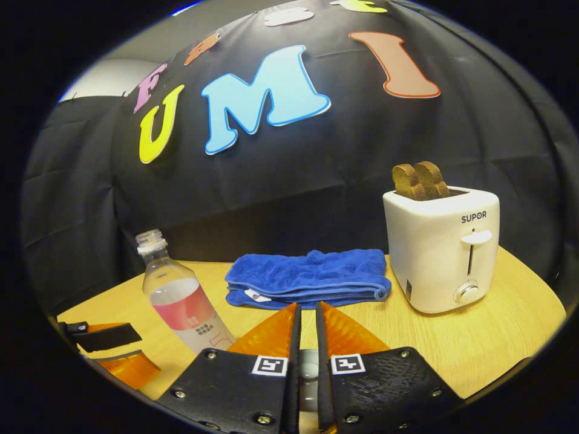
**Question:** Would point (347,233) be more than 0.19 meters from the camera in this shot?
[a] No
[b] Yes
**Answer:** [b]

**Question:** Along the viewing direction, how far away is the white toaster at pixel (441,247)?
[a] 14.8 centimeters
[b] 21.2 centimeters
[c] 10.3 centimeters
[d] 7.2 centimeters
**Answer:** [a]

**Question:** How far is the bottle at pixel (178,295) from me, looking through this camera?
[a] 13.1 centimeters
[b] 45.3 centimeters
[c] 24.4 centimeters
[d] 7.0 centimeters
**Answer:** [a]

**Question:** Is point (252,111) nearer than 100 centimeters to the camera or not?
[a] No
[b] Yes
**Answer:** [b]

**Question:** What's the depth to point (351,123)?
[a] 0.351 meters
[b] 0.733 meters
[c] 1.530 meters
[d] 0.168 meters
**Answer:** [a]

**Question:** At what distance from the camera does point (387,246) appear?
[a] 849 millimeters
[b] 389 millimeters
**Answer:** [b]

